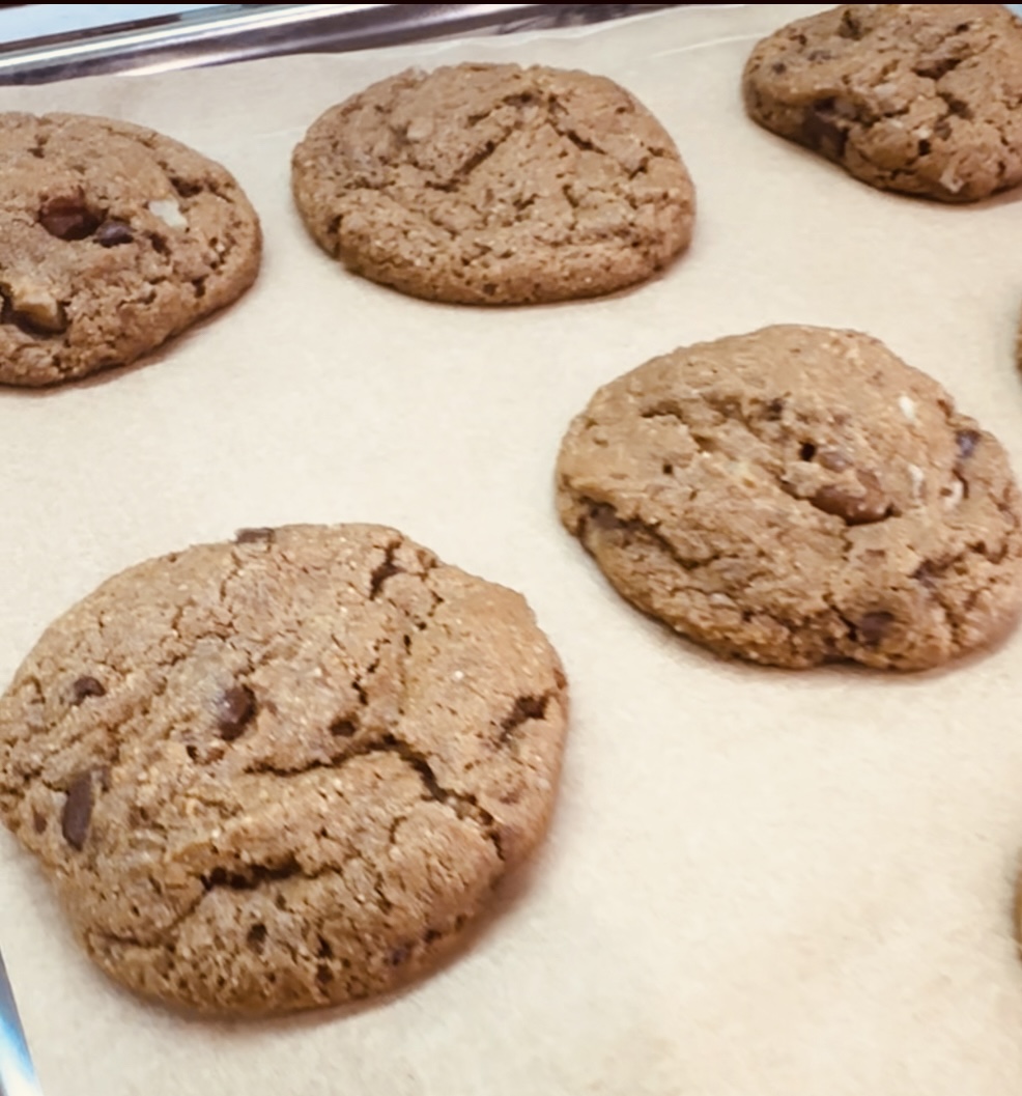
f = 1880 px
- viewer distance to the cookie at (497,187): 0.37m
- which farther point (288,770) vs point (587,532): point (587,532)
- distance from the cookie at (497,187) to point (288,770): 0.14m
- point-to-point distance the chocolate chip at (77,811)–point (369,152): 0.16m
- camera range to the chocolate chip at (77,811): 0.27m
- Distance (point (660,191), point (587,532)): 0.08m
